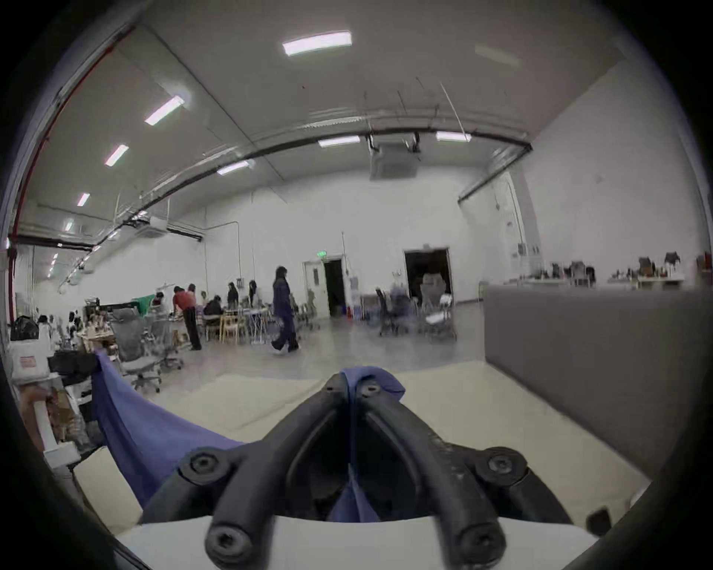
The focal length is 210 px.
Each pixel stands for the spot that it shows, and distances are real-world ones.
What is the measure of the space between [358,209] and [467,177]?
14.545ft

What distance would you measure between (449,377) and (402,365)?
1686 millimetres

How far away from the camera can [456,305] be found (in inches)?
266.59

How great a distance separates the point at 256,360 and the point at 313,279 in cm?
410.0

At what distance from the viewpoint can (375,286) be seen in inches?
275.03

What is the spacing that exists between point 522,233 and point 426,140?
433.7 cm

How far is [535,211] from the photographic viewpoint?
17.218 ft

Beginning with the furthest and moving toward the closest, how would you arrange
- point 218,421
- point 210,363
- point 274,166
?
point 274,166 > point 210,363 > point 218,421

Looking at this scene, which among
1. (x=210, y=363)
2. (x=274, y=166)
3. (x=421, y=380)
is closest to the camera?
(x=421, y=380)

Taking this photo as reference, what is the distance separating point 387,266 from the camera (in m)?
6.955

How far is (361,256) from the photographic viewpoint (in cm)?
698.5

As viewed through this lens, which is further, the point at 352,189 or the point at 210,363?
the point at 352,189

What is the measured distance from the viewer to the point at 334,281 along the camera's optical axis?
23.343 feet

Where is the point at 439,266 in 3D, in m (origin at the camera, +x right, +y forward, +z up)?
(2.856, 6.879, 0.652)

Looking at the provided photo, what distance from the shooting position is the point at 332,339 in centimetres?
451.4

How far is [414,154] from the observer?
3.282m

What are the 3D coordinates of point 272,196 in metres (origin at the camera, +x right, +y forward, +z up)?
(-3.166, 7.066, 3.359)

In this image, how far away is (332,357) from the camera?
335.1 cm

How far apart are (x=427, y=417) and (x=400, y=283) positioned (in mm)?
6278

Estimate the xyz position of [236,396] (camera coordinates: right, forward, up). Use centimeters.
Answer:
(-74.4, 105.5, -68.8)

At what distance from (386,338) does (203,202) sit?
8.789 m

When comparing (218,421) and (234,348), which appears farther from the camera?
(234,348)

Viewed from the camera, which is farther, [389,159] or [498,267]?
[498,267]
